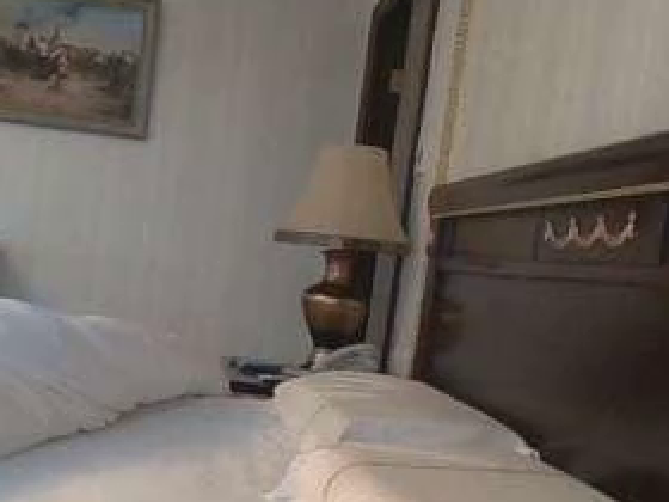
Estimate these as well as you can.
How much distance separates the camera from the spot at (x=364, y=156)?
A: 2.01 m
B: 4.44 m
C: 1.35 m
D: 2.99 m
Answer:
D: 2.99 m
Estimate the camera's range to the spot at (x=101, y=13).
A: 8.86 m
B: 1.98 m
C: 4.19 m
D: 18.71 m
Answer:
C: 4.19 m
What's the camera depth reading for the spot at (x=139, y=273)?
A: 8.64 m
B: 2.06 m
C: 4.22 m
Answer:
C: 4.22 m
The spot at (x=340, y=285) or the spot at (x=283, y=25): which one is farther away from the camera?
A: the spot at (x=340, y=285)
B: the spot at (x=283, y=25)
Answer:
B: the spot at (x=283, y=25)
